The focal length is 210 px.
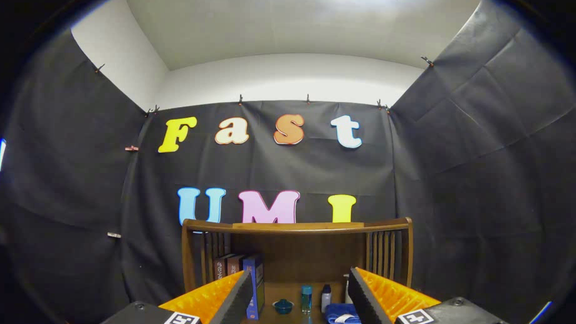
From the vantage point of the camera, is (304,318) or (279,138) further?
(279,138)

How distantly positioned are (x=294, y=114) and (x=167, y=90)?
1847 mm

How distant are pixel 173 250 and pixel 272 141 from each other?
956 mm

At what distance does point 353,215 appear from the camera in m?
1.018

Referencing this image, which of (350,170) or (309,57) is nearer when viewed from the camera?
(350,170)

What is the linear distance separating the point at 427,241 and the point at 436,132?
2.170 feet

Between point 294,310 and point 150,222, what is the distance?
100.0 cm

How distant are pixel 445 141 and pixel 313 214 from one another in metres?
0.825

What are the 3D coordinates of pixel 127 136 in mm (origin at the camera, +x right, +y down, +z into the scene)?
(-1159, -259, 1141)

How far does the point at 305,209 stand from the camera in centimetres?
103.6

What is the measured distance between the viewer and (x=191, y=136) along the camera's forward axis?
1.286m

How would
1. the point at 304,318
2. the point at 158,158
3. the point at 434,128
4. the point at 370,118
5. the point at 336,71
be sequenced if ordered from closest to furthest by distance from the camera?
the point at 304,318
the point at 434,128
the point at 158,158
the point at 370,118
the point at 336,71

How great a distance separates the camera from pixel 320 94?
1607 millimetres

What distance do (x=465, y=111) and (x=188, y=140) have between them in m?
1.602

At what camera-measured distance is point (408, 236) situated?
1.245 feet

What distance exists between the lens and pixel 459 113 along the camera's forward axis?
70.5 cm

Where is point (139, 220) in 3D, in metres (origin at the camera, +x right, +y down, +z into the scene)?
(-0.964, 0.385, 1.014)

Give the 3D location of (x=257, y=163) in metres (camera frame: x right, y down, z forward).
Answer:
(-0.172, 0.010, 1.169)

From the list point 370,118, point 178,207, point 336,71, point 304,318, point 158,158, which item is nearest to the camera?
point 304,318

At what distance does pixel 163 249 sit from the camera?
0.945 m

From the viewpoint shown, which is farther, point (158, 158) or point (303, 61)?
point (303, 61)

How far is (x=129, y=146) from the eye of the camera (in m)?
1.157

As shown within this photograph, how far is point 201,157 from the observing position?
1.199 meters
